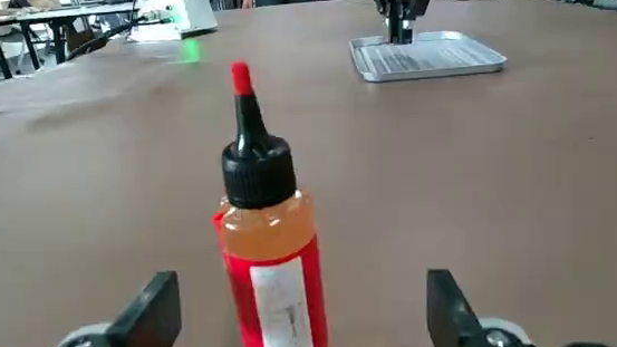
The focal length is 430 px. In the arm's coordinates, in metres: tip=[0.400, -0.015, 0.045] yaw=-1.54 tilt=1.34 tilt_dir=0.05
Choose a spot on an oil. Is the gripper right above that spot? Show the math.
Oil: pixel (270, 272)
Spot straight below the gripper: (307, 272)
Gap right in the picture ≈ -0.010 m
Gap up in the picture ≈ -0.017 m
Picture right, in the arm's axes = (cos(yaw), sin(yaw)) = (cos(-1.54), sin(-1.54)) = (0.031, -1.000)
Picture up, in the arm's axes = (-sin(yaw), cos(yaw)) = (1.000, 0.031)
Move = gap right * picture right + gap up * picture up = -0.010 * (0.031, -1.000) + (-0.017) * (1.000, 0.031) = (-0.017, 0.009) m
Goal = tip + move = (0.400, -0.015) + (-0.017, 0.009) = (0.383, -0.006) m
Length of the move = sqrt((-0.017)^2 + 0.009^2) = 0.019 m
Lined up (within 0.02 m)? 0.019 < 0.02, so yes
